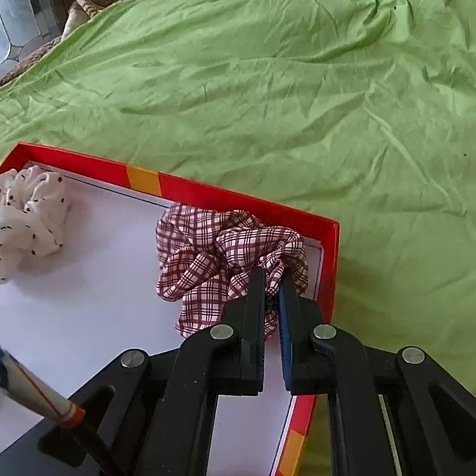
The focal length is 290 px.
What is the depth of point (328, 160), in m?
0.218
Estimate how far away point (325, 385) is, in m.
0.062
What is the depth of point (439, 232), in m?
0.182
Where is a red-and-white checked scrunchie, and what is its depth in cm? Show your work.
Pixel: (220, 251)
Edges: (160, 270), (307, 270)
Size in the image = 307 - 160 = 147 px
Physical size ~ 7.1 cm
Distance = focal length * physical size / size in the image = 290 * 7.1 / 147 = 14.0 cm
